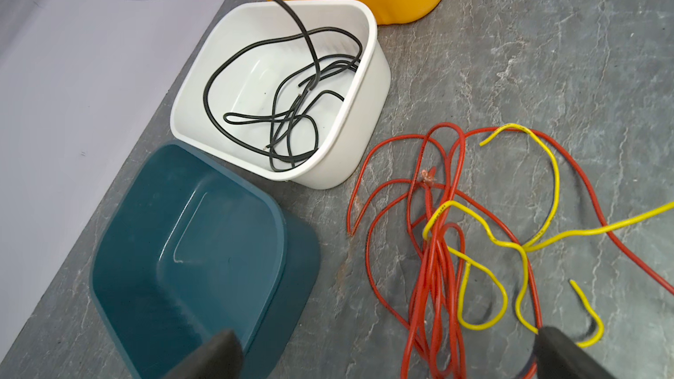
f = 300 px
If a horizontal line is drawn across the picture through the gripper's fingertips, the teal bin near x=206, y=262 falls above it.
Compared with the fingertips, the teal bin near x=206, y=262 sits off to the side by 18.9 centimetres to the left.
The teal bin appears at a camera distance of 32.8 centimetres.
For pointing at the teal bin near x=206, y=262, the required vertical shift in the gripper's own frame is down.
